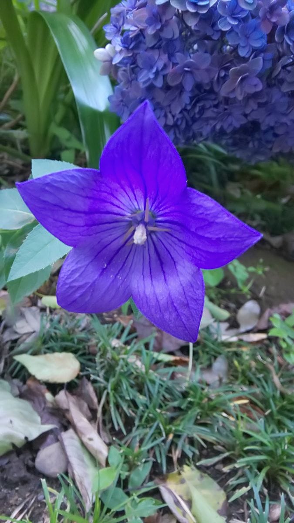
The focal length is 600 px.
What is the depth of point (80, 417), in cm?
26.4
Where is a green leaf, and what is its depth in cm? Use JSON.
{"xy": [83, 80], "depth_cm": 29.3}
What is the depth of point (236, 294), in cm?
37.5
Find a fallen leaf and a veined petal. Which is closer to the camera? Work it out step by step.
Fallen leaf: pixel (80, 466), depth ~ 24.8 cm
Veined petal: pixel (72, 203), depth ~ 18.4 cm
Compare the depths: 18.4 < 24.8
Closer: veined petal
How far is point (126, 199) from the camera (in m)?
0.20
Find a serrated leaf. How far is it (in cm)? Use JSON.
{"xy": [51, 366], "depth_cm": 27.7}
